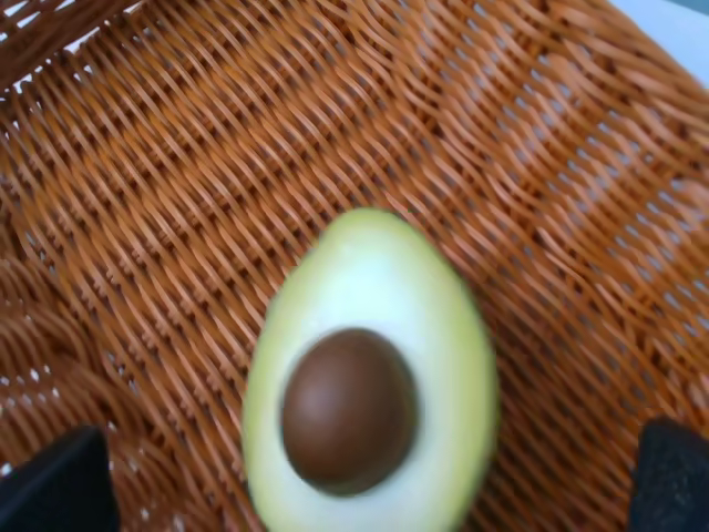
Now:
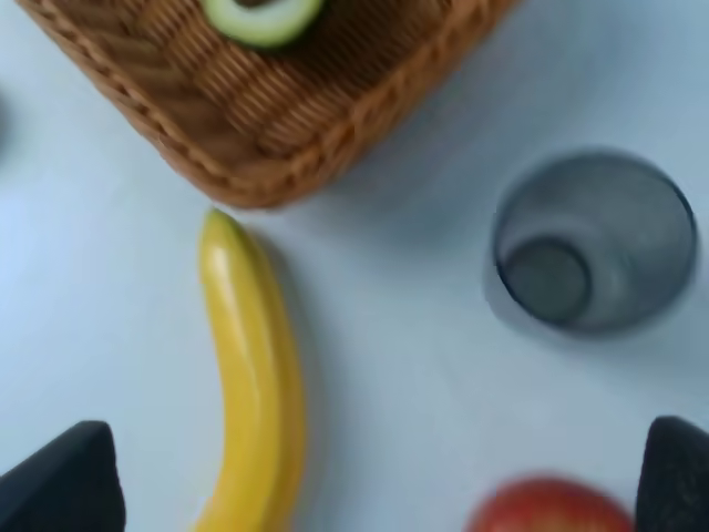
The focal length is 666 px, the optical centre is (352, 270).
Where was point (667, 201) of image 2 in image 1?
out of view
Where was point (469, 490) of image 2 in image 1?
out of view
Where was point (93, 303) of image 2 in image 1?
out of view
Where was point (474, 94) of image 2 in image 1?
out of view
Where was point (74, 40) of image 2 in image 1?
out of view
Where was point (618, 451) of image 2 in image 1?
out of view
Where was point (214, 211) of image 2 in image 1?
out of view
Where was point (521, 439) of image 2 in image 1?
out of view
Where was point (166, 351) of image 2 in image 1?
out of view
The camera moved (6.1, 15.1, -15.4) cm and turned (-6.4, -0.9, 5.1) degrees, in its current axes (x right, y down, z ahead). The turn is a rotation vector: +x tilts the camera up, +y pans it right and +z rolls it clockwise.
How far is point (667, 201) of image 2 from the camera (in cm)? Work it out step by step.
Same point in image 1: out of view, so can't triangulate
Depth ≈ 24.2 cm
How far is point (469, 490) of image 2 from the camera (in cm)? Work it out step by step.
Same point in image 1: out of view, so can't triangulate
Depth ≈ 31.8 cm
